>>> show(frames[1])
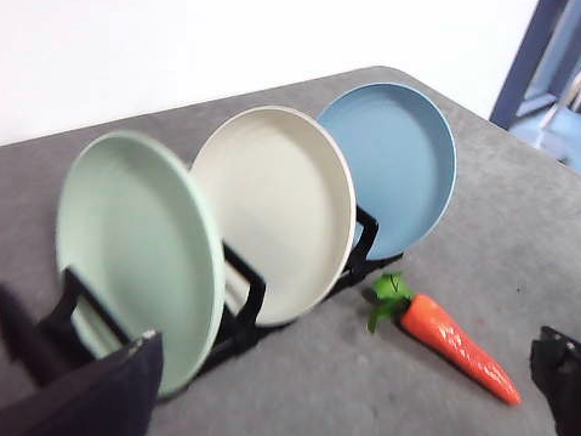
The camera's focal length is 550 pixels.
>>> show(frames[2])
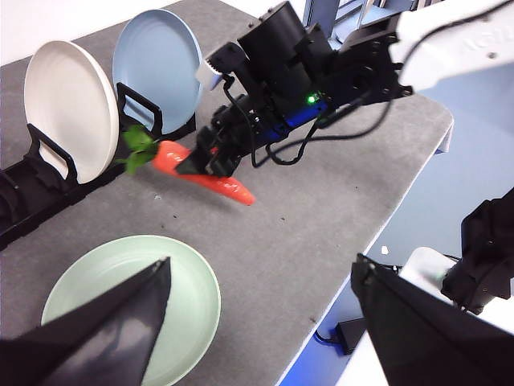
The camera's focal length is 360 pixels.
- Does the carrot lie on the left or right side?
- Left.
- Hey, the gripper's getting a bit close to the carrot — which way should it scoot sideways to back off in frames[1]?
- Left.
